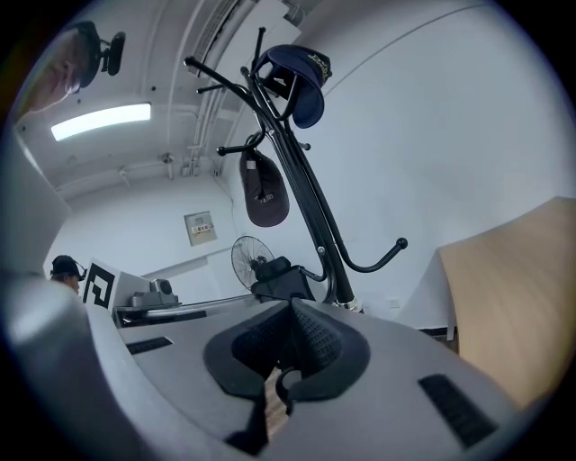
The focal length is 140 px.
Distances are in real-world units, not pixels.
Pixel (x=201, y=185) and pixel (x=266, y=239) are 1.78 m apart.
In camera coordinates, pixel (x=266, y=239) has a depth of 1.95 m.
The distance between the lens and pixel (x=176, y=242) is 1.86 m.
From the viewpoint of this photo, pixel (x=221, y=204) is 2.47 m away.
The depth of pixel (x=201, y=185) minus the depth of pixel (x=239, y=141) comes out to 0.50 m.
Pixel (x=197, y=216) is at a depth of 2.16 m.
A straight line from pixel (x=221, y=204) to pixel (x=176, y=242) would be 1.07 m long.
